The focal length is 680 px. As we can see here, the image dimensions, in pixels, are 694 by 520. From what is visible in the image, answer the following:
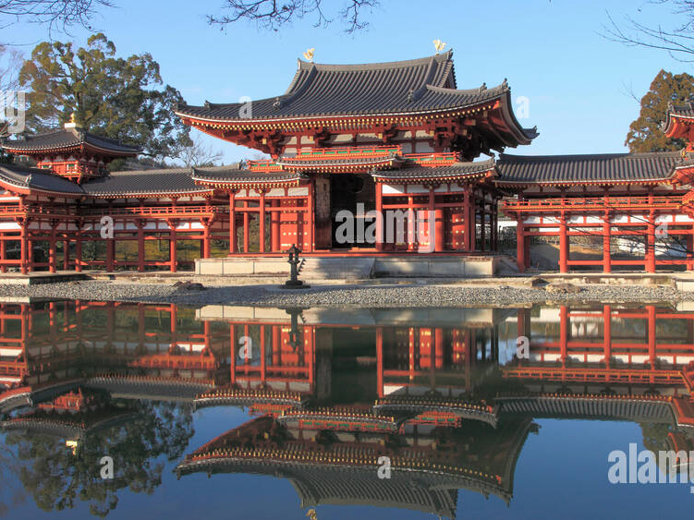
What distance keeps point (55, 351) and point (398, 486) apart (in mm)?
8774

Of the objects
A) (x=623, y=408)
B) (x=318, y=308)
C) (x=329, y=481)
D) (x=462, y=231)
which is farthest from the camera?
(x=462, y=231)

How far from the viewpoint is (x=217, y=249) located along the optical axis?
44187 mm

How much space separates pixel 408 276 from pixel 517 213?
4928 mm

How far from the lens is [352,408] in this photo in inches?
311

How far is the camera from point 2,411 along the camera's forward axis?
318 inches

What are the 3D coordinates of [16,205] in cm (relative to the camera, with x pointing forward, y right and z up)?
(2949, -1383, 228)

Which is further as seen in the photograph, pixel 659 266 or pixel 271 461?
pixel 659 266

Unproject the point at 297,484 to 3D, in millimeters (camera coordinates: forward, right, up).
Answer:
(5510, -397, -1814)

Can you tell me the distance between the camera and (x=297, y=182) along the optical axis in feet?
87.6

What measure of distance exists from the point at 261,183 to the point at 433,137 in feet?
22.7

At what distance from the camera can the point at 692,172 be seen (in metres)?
21.8

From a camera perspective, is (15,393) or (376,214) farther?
(376,214)

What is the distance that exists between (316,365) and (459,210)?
15.5m

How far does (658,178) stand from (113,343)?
1917cm

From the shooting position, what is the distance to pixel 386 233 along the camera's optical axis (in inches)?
1039

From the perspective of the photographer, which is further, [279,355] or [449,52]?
[449,52]

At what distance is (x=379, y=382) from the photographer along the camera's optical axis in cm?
929

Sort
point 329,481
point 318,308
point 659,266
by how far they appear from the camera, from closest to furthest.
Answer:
point 329,481 < point 318,308 < point 659,266

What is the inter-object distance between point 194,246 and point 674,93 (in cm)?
2815

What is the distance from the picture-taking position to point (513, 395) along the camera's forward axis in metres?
8.33

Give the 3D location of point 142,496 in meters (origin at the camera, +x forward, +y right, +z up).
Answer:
(5.33, -1.57, -1.83)

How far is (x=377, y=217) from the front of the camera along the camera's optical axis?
25.2 m
